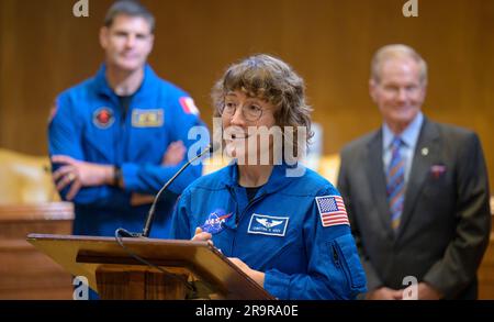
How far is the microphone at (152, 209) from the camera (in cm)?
463.3
